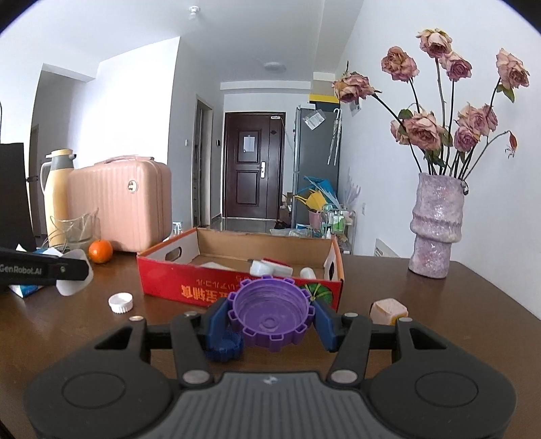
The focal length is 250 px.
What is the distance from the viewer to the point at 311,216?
2.772 meters

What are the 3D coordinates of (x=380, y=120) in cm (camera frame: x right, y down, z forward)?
(71.6, -81.0, 139.9)

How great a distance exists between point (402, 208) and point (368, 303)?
932 mm

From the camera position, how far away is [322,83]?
3148mm

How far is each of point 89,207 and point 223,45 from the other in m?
3.158

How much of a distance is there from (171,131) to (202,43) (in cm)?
130.5

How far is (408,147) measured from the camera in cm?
103.8

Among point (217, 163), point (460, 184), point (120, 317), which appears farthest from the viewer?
point (217, 163)

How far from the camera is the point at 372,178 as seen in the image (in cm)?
163.3

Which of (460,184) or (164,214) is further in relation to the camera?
(164,214)

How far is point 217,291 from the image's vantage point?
357 millimetres

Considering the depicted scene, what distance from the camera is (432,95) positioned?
2.405 feet

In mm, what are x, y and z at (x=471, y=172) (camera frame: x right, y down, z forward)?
(613, -220, 567)

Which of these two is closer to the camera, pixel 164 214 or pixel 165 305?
pixel 165 305

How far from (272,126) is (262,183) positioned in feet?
3.729

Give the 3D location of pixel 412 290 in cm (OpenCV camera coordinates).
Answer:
(28.4, 9.3, 44.8)

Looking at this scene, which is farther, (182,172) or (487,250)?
(182,172)

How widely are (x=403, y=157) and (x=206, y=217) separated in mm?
3476

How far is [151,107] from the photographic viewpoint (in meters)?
2.379

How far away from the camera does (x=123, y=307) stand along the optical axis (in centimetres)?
32.8

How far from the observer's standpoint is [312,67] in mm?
3121

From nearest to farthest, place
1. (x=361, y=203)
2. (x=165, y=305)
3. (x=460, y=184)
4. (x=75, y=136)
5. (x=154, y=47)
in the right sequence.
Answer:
1. (x=165, y=305)
2. (x=460, y=184)
3. (x=361, y=203)
4. (x=154, y=47)
5. (x=75, y=136)

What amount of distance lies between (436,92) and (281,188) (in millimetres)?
4058
